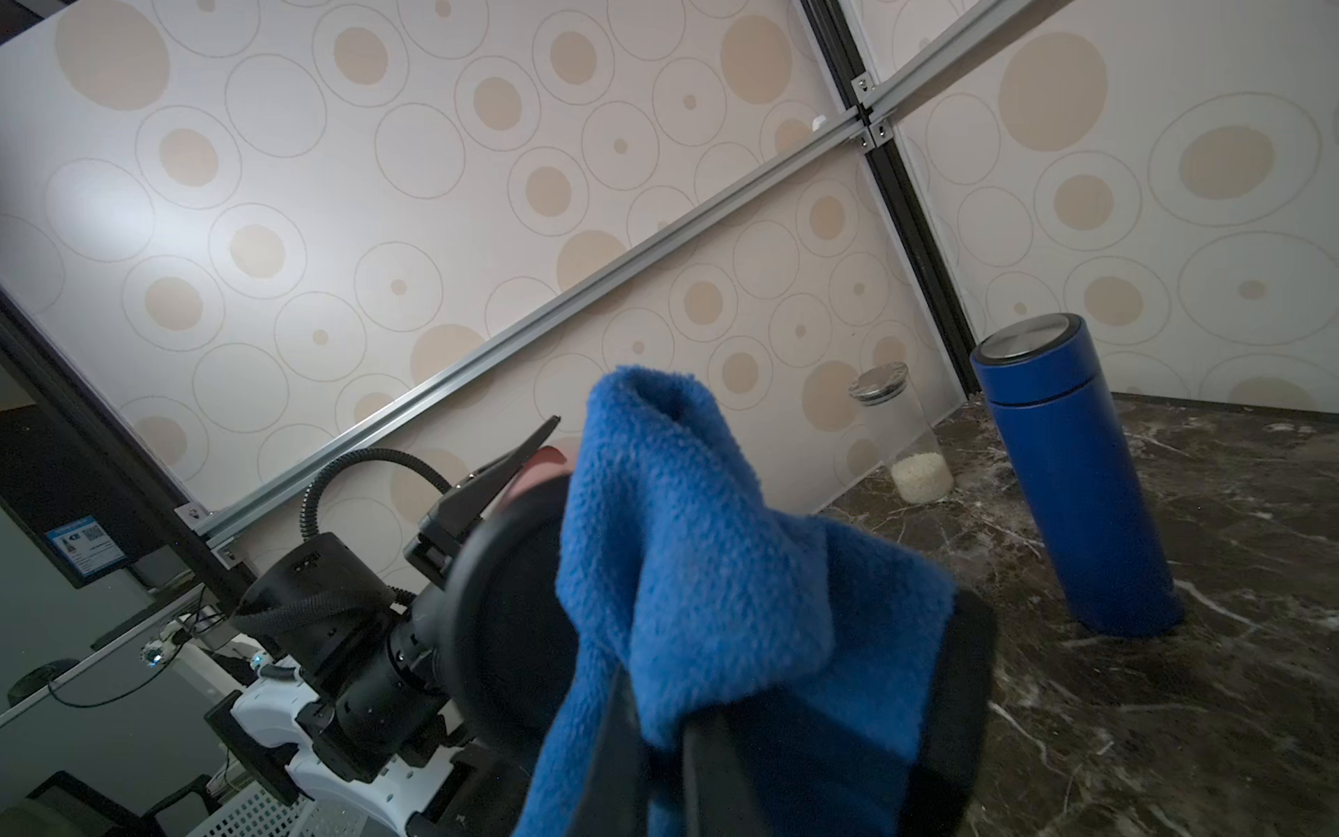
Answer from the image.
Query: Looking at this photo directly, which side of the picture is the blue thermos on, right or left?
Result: right
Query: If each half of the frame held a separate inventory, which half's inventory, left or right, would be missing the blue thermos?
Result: left
